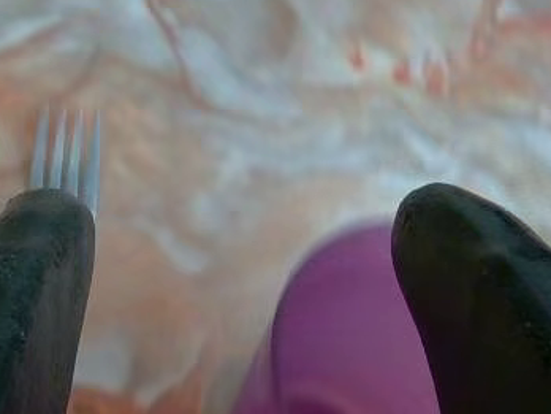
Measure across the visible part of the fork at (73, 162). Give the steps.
Real span ~ 2.4 cm
Edges: (32, 159), (99, 165)
Span in the image = sqrt((99 - 32)**2 + (165 - 159)**2) = 67 px
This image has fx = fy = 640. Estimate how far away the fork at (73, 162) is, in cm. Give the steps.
Depth = focal length * real span / span in the image = 640 * 2.4 / 67 = 22.9 cm
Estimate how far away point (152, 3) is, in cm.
30.8
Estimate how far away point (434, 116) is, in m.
0.304
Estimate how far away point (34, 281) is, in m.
0.070
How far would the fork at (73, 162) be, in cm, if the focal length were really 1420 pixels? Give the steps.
Depth = focal length * real span / span in the image = 1420 * 2.4 / 67 = 50.9 cm
